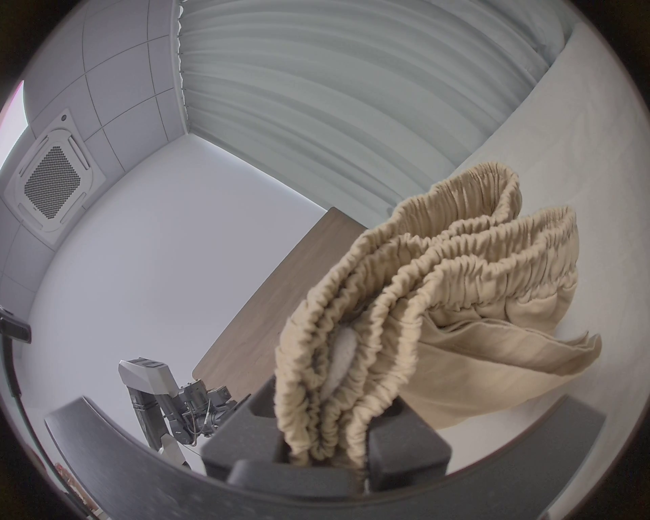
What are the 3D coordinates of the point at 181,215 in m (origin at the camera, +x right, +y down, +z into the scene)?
(-1.105, -0.346, 1.102)

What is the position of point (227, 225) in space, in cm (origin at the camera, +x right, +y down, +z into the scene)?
(-70.3, -25.5, 116.8)

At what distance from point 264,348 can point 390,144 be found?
1285 mm

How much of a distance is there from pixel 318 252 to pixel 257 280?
436 mm

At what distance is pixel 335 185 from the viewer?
46.67 inches

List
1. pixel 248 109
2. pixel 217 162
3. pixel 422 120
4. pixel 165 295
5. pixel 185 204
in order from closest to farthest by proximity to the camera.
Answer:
pixel 422 120 < pixel 165 295 < pixel 248 109 < pixel 185 204 < pixel 217 162

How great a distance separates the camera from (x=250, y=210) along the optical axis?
1262 millimetres

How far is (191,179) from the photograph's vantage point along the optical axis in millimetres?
1245

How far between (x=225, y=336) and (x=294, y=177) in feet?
3.95

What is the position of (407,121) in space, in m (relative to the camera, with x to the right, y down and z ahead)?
(0.412, -0.688, 0.673)

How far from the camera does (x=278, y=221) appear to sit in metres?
1.28

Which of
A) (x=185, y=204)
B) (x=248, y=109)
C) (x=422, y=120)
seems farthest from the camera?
(x=185, y=204)

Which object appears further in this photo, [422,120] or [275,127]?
[275,127]

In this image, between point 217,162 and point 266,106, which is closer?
point 266,106

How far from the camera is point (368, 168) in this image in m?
0.99

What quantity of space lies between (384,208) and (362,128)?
1.728 ft

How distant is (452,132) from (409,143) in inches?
9.00

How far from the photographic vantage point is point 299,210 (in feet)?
4.48

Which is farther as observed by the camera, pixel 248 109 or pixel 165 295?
pixel 248 109

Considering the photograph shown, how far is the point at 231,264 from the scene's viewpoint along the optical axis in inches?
41.81

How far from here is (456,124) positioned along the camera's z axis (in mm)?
549

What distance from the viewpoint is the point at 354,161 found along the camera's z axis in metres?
0.99

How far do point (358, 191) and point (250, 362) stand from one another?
4.046 ft
